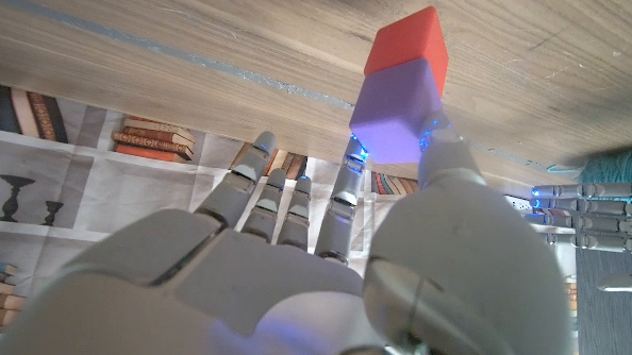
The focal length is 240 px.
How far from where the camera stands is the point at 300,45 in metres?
0.27

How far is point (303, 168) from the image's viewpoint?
0.60m

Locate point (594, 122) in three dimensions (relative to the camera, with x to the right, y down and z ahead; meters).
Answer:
(0.400, -0.073, 0.331)

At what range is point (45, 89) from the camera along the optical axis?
0.44 metres

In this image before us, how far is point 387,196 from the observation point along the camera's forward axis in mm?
649

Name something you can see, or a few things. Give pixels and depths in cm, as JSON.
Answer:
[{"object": "purple block", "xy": [398, 115], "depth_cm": 11.9}, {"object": "red block", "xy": [406, 41], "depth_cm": 13.6}]

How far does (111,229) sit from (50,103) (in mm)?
248

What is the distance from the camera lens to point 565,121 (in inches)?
13.28

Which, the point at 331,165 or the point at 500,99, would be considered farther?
the point at 331,165

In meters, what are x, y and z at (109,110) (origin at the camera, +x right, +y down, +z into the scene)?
(-0.401, -0.120, 0.484)

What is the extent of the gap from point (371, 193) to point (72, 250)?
0.64m

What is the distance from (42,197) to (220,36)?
0.47m

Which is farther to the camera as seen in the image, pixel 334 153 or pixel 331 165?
pixel 331 165

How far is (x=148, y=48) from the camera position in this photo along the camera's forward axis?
0.998 feet

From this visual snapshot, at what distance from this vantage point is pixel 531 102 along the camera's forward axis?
12.07 inches

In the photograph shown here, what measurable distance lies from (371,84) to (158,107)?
44.9 cm

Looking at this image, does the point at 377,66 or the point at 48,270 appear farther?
the point at 48,270

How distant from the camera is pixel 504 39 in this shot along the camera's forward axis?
0.23 metres
